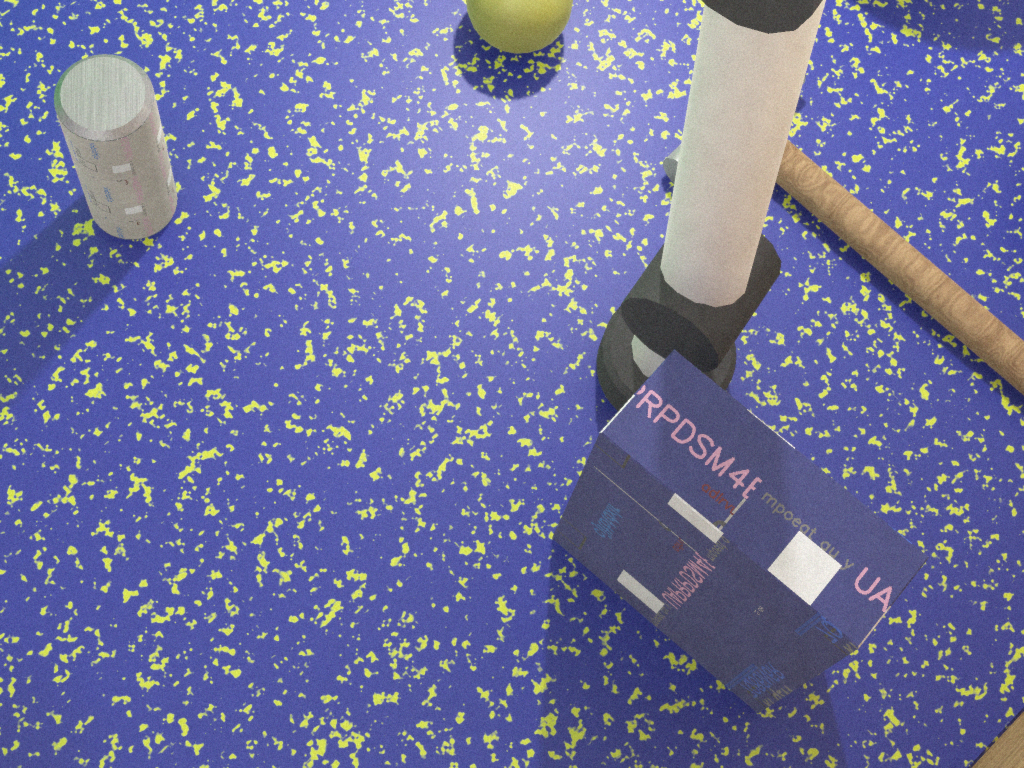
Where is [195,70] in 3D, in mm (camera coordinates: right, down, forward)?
(-201, -199, 1043)

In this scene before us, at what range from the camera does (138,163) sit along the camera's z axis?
35.97 inches

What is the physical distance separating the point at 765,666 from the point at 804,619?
0.100m

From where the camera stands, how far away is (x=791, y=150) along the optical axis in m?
1.034

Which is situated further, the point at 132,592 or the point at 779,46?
the point at 132,592

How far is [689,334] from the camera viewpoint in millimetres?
860

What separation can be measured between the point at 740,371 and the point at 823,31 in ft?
0.830

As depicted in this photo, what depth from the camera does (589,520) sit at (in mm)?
885

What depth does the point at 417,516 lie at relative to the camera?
958 mm

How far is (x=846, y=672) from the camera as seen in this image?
3.117 feet

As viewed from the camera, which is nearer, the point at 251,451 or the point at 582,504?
the point at 582,504

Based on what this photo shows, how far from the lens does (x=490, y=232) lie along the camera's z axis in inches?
40.31

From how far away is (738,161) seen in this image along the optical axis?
0.721 meters

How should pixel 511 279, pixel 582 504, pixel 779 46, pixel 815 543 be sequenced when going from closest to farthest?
pixel 779 46 → pixel 815 543 → pixel 582 504 → pixel 511 279

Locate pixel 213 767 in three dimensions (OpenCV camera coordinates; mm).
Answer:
(-163, 210, 900)

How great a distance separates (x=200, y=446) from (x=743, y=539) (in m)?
0.353

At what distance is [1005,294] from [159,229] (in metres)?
0.529
